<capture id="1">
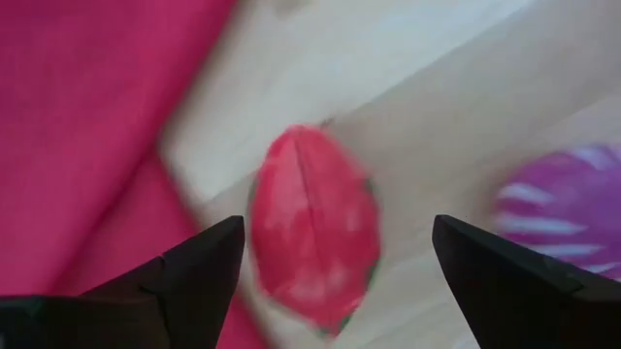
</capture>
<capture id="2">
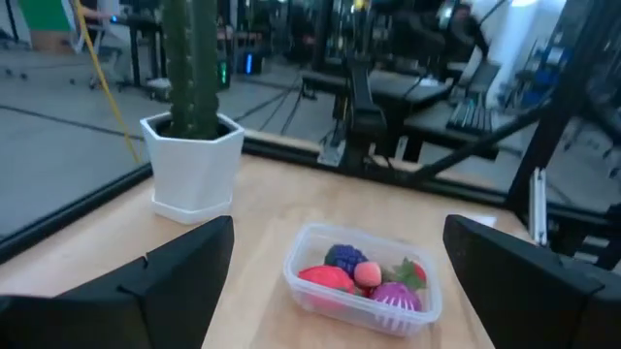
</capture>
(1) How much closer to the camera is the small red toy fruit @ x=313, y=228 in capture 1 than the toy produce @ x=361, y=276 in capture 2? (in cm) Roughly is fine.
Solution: 26 centimeters
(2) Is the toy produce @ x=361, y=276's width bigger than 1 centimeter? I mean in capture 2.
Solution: Yes
